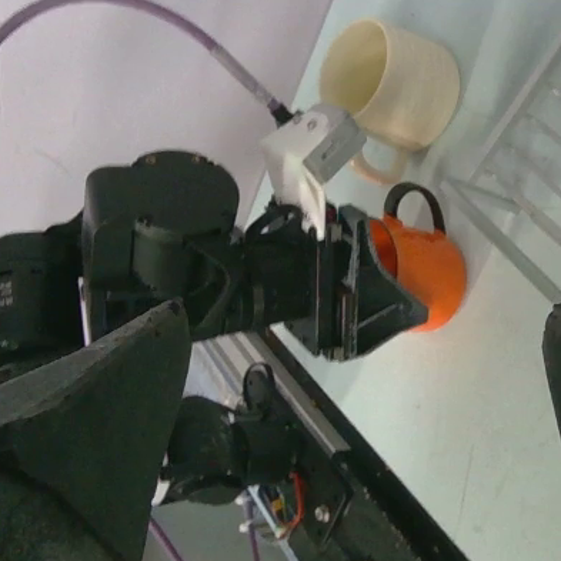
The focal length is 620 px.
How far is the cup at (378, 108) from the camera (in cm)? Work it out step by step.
Real span ≈ 12.3 cm
Edge pixels: (353, 167), (412, 33)
Apparent span = √((412 - 353)² + (167 - 33)²) = 146 px
Distance from the camera = focal length × real span / apparent span = 620 × 12.3 / 146 = 52.2 cm
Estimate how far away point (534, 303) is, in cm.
45.5
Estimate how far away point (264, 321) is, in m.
0.368
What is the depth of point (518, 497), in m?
0.441
